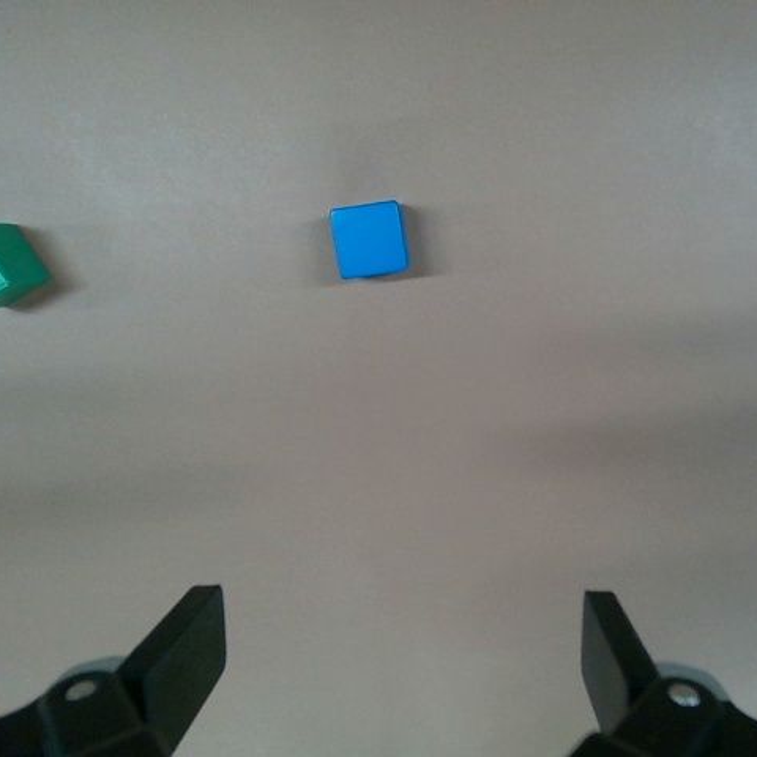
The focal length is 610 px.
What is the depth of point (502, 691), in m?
0.58
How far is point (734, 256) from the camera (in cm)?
48.5
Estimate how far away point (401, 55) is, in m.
0.45
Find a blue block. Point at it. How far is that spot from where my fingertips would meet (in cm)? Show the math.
Where the fingertips would meet: at (410, 603), depth ≈ 16.4 cm
Blue block: at (371, 245), depth ≈ 43.2 cm
Ahead = object depth - fingertip depth = 43.2 - 16.4 = 26.8 cm
Right of the fingertips ≈ -4.5 cm
Down from the fingertips ≈ -15.6 cm
Distance = √(ahead² + right² + down²) = √(26.8² + (-4.5)² + (-15.6)²) = 31.3 cm
